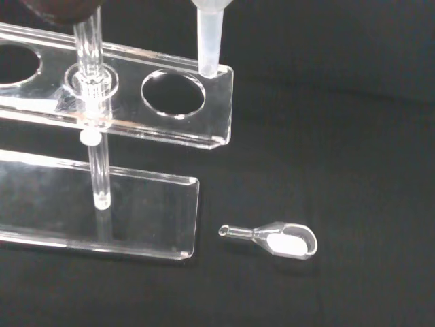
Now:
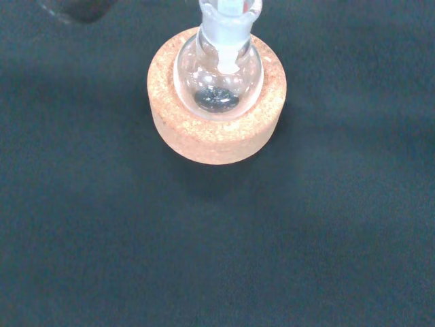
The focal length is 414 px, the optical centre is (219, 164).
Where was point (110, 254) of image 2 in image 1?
out of view
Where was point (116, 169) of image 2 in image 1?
out of view
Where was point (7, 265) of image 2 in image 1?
out of view
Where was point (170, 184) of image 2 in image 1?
out of view
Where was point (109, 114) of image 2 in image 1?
out of view
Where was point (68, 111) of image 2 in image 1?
out of view
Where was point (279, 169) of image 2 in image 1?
out of view
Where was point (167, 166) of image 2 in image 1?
out of view
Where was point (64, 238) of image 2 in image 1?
out of view
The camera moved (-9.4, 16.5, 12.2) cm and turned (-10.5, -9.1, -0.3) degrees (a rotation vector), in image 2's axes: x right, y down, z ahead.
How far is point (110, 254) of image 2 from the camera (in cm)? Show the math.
Match in image 1: out of view, so can't triangulate
Depth by eye ~ 22.2 cm
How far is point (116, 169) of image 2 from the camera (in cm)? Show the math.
Match in image 1: out of view, so can't triangulate
Depth by eye ~ 24.1 cm
